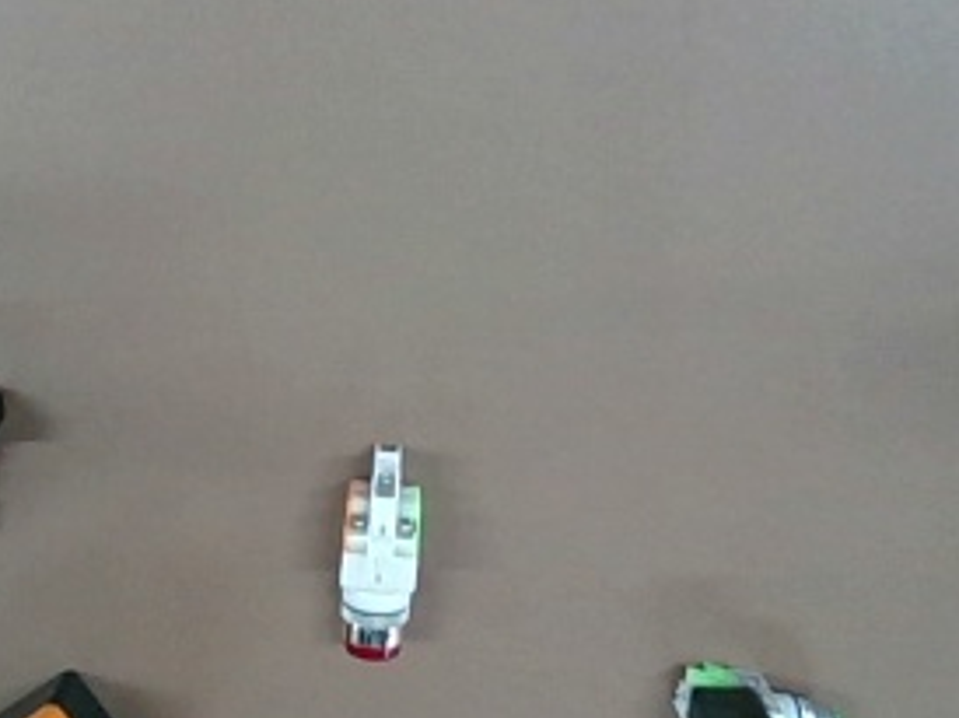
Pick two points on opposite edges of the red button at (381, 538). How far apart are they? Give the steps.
Real size ≈ 8.7 cm
Edges: (372, 660), (389, 447)
Apparent size = √((389 - 372)² + (660 - 447)²) = 214 px
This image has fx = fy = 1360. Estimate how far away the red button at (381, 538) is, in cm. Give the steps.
Depth = focal length × real size / apparent size = 1360 × 8.7 / 214 = 55.3 cm
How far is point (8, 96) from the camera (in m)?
0.540
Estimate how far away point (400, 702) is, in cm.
57.9
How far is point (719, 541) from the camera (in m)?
0.567
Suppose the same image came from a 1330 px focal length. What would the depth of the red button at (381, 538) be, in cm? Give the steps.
Depth = focal length × real size / apparent size = 1330 × 8.7 / 214 = 54.1 cm
